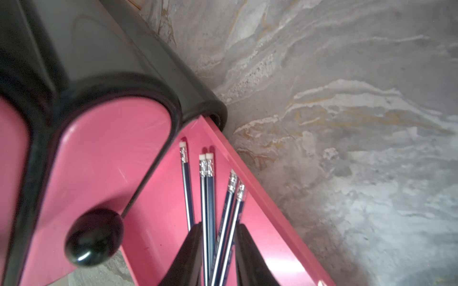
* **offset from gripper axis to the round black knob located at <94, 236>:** Left 74 millimeters, down 2 millimeters.
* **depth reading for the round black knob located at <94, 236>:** 94 millimeters.
